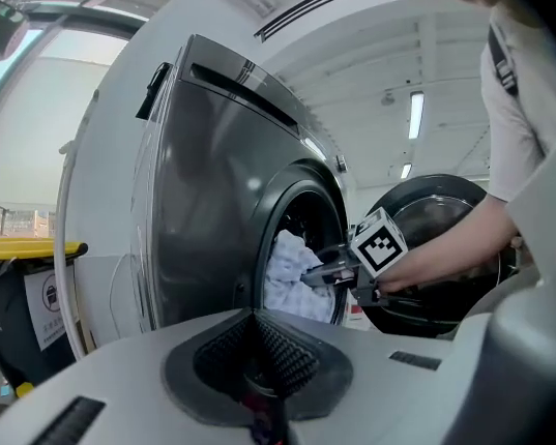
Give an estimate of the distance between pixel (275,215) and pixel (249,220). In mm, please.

Around 49 mm, point to point.

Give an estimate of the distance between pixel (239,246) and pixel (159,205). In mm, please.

Around 82 mm, point to point.

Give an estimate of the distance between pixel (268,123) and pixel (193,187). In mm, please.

Around 139 mm, point to point.

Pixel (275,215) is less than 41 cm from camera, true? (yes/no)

yes

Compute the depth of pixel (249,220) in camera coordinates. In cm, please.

Depth: 16.0 cm.

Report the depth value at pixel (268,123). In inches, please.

About 7.5 in.

